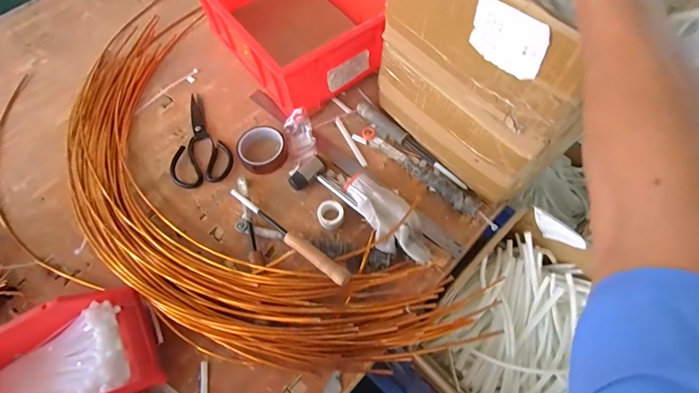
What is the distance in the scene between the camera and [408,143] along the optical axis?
2.318 ft

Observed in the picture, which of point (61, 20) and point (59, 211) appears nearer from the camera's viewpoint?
point (59, 211)

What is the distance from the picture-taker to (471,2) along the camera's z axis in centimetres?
40.2

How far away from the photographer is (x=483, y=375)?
573mm

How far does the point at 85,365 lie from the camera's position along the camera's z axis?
485 mm

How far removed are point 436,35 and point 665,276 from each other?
38.9 cm

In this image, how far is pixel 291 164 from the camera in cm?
69.2

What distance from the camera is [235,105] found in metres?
0.78

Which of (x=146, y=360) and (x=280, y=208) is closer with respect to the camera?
(x=146, y=360)

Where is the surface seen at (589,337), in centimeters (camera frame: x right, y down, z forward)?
(13.3, 7.8, 19.6)

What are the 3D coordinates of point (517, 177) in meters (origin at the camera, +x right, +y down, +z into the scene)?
(0.256, -0.029, 0.543)

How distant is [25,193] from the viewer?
2.303 feet

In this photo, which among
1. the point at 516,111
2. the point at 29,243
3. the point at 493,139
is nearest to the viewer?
the point at 516,111

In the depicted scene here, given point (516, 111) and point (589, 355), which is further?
point (516, 111)

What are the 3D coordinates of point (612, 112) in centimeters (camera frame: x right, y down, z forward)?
(17.6, -5.6, 23.8)

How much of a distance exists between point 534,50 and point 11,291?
2.761 ft

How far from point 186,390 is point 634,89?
631 mm

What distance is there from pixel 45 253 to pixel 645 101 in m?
0.86

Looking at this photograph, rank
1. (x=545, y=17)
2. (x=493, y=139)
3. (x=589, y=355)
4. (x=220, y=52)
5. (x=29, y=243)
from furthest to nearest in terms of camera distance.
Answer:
1. (x=220, y=52)
2. (x=29, y=243)
3. (x=493, y=139)
4. (x=545, y=17)
5. (x=589, y=355)

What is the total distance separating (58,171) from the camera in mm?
713

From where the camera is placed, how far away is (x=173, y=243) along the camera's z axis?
2.074 feet

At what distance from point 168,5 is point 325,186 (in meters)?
0.71

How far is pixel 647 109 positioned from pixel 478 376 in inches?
19.51
